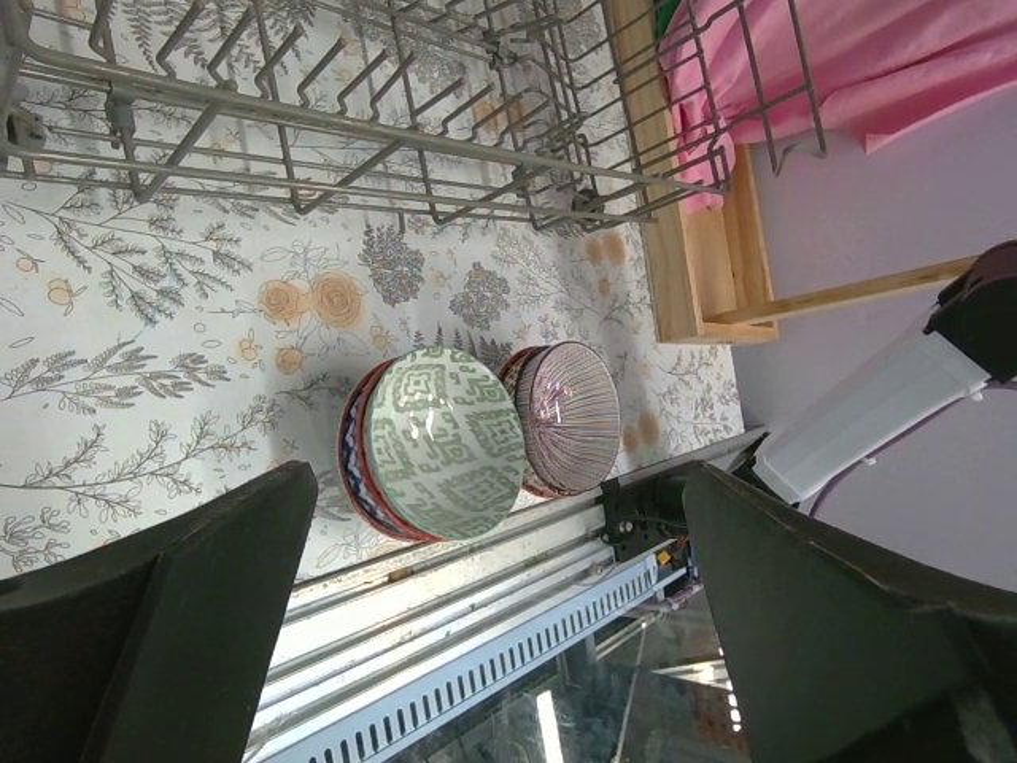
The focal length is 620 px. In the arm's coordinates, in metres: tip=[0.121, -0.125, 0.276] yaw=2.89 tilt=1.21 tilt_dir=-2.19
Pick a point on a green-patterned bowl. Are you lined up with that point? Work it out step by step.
Green-patterned bowl: at (442, 436)
Spot straight below the gripper: (166, 488)
Offset right in the image ~ 0.157 m
Offset up in the image ~ 0.038 m
Image right, in the arm's axes = (cos(yaw), sin(yaw)) = (cos(2.89), sin(2.89)) = (-0.969, 0.249)
Image up, in the arm's axes = (-sin(yaw), cos(yaw)) = (-0.249, -0.969)
Move = offset right * image right + offset up * image up = 0.157 * (-0.969, 0.249) + 0.038 * (-0.249, -0.969) = (-0.162, 0.002) m
Target = tip + move = (0.121, -0.125) + (-0.162, 0.002) = (-0.041, -0.123) m
Distance to move = sqrt((-0.162)**2 + 0.002**2) = 0.162 m
Lined up (within 0.02 m)? 0.162 >= 0.02, so no
